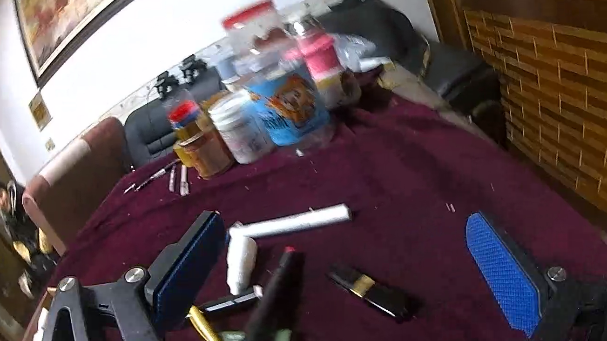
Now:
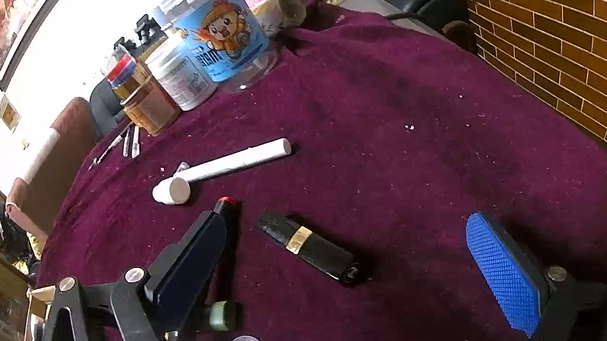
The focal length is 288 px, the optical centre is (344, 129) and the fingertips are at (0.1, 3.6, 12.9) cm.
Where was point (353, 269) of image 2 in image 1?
[404, 309]
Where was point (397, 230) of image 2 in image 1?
[438, 284]
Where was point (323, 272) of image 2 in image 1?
[383, 311]
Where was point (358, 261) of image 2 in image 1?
[407, 304]
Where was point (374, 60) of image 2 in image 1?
[424, 149]
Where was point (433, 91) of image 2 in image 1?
[471, 182]
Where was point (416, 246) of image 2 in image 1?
[452, 295]
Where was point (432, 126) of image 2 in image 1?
[469, 209]
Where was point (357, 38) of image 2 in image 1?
[410, 127]
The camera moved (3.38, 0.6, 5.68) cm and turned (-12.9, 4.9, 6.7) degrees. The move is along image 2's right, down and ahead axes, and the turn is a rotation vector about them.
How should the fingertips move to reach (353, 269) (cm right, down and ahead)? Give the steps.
Match in image 1: (404, 309)
Lens distortion: too large to triangulate
Estimated depth ≈ 13.5 cm
Right of the camera ≈ 0.5 cm
Down from the camera ≈ 7.2 cm
Offset = (right, down, depth) - fingertips = (0.5, 7.2, 13.5) - (0.1, 3.6, 12.9) = (0.4, 3.6, 0.6) cm
If I closed now, would that point be between the fingertips? no
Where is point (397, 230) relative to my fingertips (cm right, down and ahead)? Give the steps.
Match in image 1: (438, 284)
Lens distortion: too large to triangulate
Estimated depth ≈ 15.1 cm
Right of the camera ≈ 2.9 cm
Down from the camera ≈ 5.6 cm
Offset = (right, down, depth) - fingertips = (2.9, 5.6, 15.1) - (0.1, 3.6, 12.9) = (2.8, 2.0, 2.2) cm
If I closed now, would that point be between the fingertips? no
